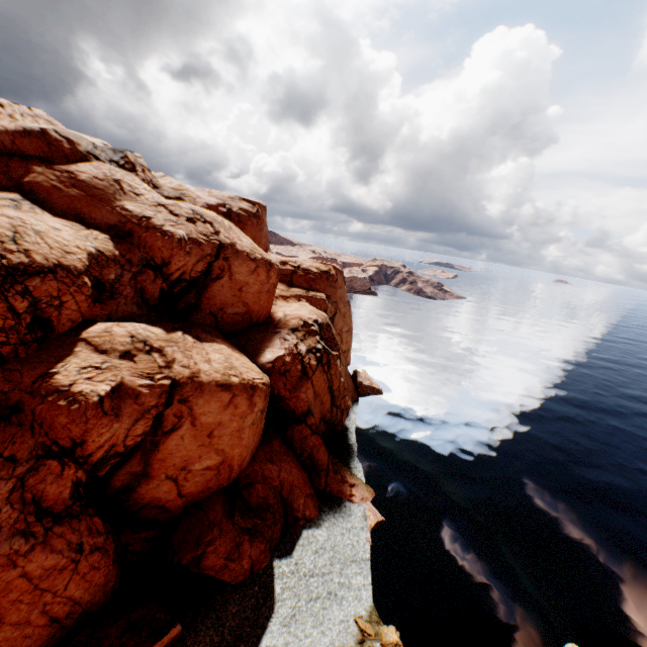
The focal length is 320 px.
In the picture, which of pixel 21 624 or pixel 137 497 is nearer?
pixel 21 624

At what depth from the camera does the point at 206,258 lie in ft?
103

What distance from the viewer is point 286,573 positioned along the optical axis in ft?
79.6

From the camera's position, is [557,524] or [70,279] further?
[557,524]

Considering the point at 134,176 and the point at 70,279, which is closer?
the point at 70,279

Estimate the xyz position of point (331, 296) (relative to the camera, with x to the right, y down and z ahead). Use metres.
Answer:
(1.34, -4.74, 57.19)

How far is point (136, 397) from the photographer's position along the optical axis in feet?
67.4

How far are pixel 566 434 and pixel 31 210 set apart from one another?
71.8m

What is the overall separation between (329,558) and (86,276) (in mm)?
28431

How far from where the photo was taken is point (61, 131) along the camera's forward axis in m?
29.0

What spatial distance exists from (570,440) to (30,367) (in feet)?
216

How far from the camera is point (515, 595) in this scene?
87.8 ft

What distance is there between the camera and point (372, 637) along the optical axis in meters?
22.5

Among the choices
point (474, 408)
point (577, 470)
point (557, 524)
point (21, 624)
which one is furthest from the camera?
point (474, 408)

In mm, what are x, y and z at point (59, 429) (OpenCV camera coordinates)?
(-14658, 5858, 17938)

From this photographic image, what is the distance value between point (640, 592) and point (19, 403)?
49.9 m

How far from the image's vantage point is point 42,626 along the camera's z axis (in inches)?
676

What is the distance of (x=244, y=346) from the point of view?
3453 centimetres

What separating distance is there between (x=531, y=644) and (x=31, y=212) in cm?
4865

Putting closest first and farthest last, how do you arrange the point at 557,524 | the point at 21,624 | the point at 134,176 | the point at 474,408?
the point at 21,624
the point at 134,176
the point at 557,524
the point at 474,408

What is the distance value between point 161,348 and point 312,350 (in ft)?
55.2

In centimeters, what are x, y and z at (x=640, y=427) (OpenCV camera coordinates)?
(5642, 1845, 5759)

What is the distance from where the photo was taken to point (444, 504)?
34.8 m
